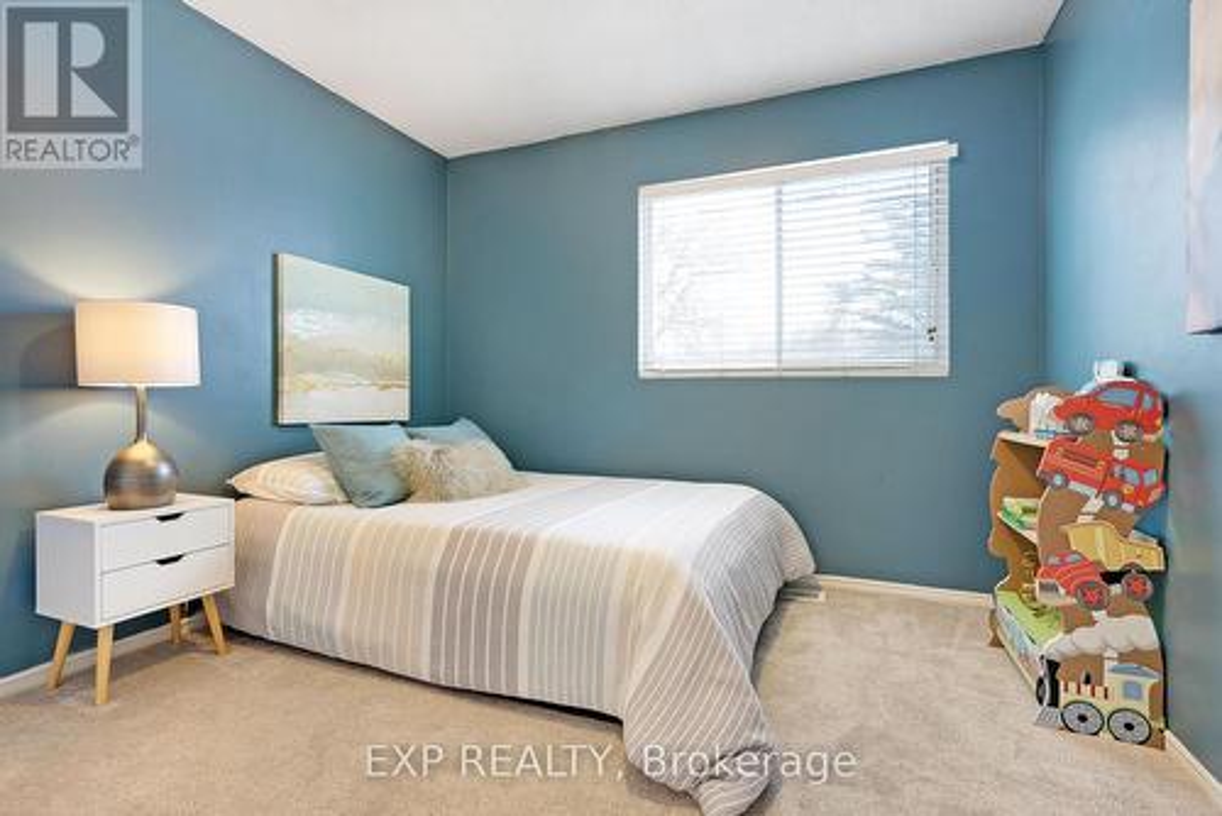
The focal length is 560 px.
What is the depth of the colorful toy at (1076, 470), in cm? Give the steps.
Edges: (1039, 463), (1115, 486)
Real size ≈ 23.4 cm
Apparent size = √((1115 − 1039)² + (486 − 463)²) = 79 px
Depth = focal length × real size / apparent size = 560 × 23.4 / 79 = 165.9 cm
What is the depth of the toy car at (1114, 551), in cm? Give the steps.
Edges: (1064, 532), (1165, 567)
Real size ≈ 30.4 cm
Apparent size = √((1165 − 1064)² + (567 − 532)²) = 107 px
Depth = focal length × real size / apparent size = 560 × 30.4 / 107 = 159.1 cm
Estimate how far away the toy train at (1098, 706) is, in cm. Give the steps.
Edges: (1037, 714), (1163, 726)
Real size ≈ 36.0 cm
Apparent size = √((1163 − 1037)² + (726 − 714)²) = 127 px
Depth = focal length × real size / apparent size = 560 × 36.0 / 127 = 158.7 cm
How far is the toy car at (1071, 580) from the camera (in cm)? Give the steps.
Edges: (1035, 584), (1107, 584)
Real size ≈ 20.8 cm
Apparent size = 1107 − 1035 = 72 px
Depth = focal length × real size / apparent size = 560 × 20.8 / 72 = 161.8 cm
